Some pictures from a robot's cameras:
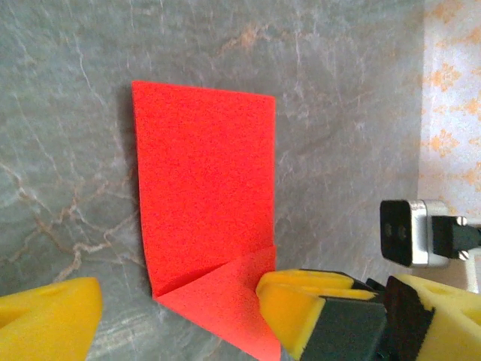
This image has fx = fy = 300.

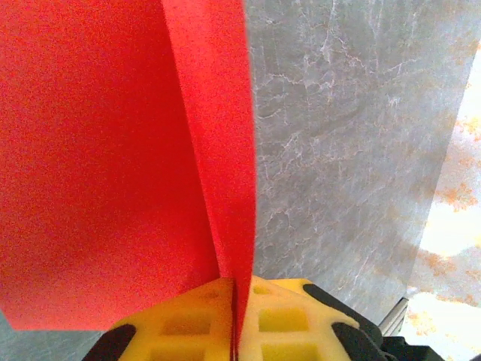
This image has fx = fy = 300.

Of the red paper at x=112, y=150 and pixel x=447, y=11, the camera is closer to the red paper at x=112, y=150.
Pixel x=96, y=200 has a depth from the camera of 96 mm.
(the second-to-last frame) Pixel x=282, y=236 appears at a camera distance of 222 mm.
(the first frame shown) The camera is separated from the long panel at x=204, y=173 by 154 mm.
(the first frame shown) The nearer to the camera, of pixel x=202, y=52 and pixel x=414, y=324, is pixel x=414, y=324.
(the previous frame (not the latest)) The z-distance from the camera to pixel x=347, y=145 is 312 mm.
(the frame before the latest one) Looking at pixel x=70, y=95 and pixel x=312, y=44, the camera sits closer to pixel x=70, y=95.
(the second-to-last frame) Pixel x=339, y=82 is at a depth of 290 mm.
